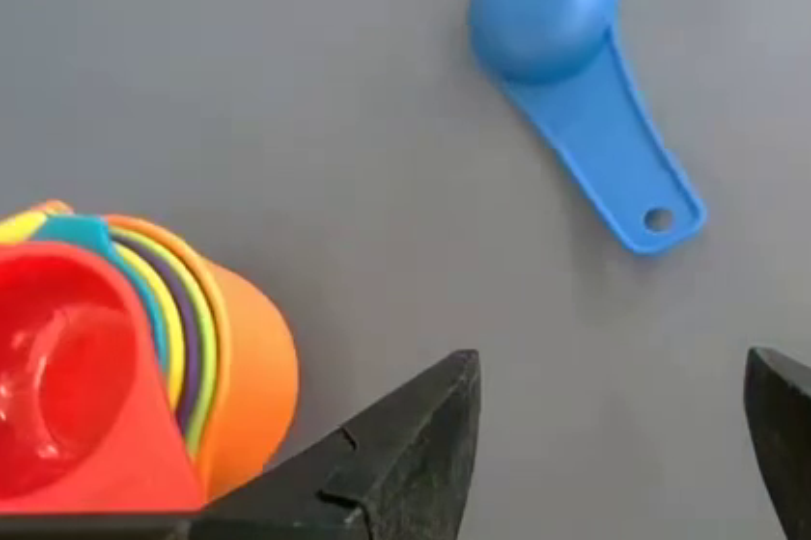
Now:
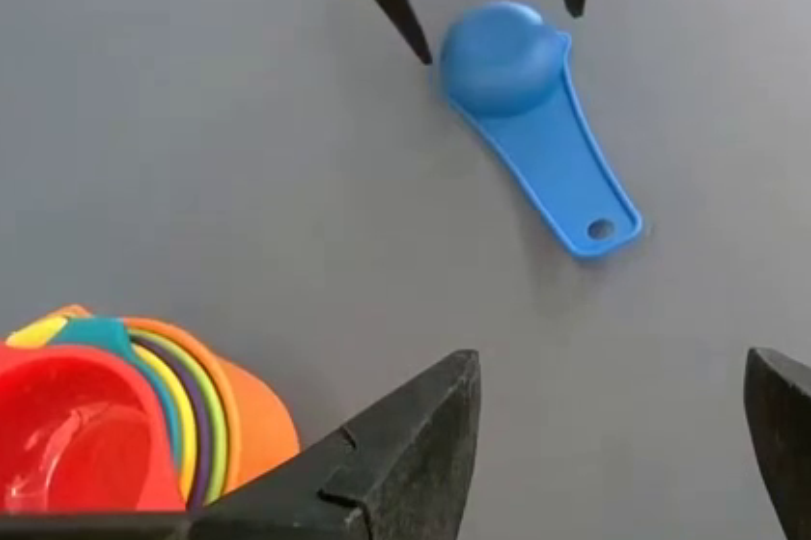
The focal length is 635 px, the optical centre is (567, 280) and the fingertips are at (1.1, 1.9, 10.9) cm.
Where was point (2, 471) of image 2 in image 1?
out of view
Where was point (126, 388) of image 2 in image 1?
[108, 290]
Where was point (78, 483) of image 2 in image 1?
[66, 385]
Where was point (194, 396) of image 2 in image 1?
[179, 299]
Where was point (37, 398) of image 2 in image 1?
[19, 295]
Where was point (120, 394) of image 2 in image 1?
[103, 296]
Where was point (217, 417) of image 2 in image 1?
[204, 322]
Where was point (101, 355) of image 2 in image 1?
[82, 255]
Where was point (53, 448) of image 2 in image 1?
[39, 348]
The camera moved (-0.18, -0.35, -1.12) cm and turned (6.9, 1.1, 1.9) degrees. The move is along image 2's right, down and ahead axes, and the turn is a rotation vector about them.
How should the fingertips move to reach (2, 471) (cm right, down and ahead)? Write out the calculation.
In image 1: out of view, so can't triangulate
Depth ≈ 16.2 cm
Right of the camera ≈ -14.6 cm
Down from the camera ≈ 4.9 cm
From the fingertips = (right, down, depth) - fingertips = (-14.6, 4.9, 16.2) - (1.1, 1.9, 10.9) = (-15.7, 3.0, 5.3) cm
If I closed now, would that point be between the fingertips? no
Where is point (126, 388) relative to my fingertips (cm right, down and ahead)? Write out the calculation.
In image 1: (108, 290)
Lens distortion: small
Without the rotation = (108, 290) rotated by (-6.9, -1.1, -1.9) degrees = (86, 384)
Disparity in x = 86 - 126 = -40 px
Pixels from centre = 86 - 567 = -481 px
Depth = (focal length · move right - pixels from centre · move ahead) / disparity = (635 · (-0.18) - (-481) · (-1.12)) / (-40) = (-114.3 - 538.72) / (-40) = -653.02 / (-40) = 16.3 cm
Right of the camera ≈ -11.5 cm
Down from the camera ≈ 2.8 cm
From the fingertips = (right, down, depth) - fingertips = (-11.5, 2.8, 16.3) - (1.1, 1.9, 10.9) = (-12.6, 0.9, 5.4) cm
If I closed now, would that point be between the fingertips? no
